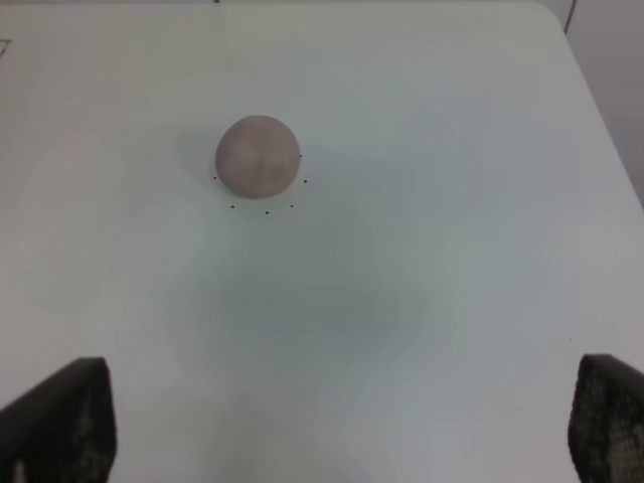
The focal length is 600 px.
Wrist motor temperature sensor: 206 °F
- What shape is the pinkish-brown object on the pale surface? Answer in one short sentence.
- It is round.
- Camera distance of the point at pixel (259, 153) (cm)?
- 48.9 centimeters
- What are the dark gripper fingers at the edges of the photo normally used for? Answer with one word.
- Grasping
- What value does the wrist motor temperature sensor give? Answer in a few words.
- 206 °F
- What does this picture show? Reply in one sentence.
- A dull pinkish-brown round object sits on a pale, smooth surface with a few small dark specks near it, and dark gripper fingers show at the lower left and right edges.
- the depth at the surface at (311, 147) (cm)?
- 54.1 centimeters
